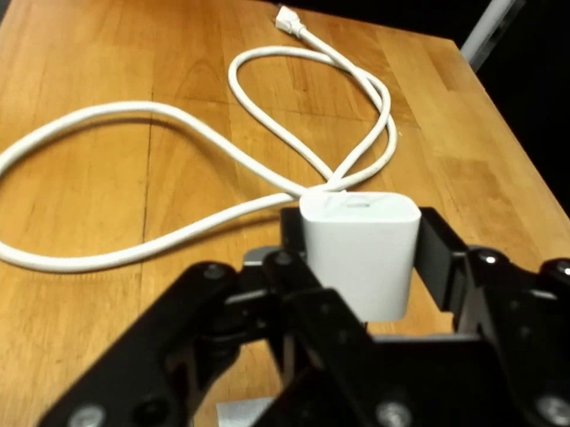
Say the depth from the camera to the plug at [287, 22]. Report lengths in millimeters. It's about 542 millimeters away.
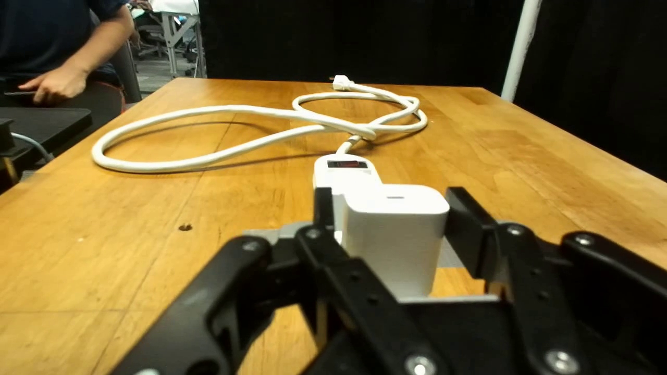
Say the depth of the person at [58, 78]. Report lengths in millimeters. It's about 1093 millimeters away.
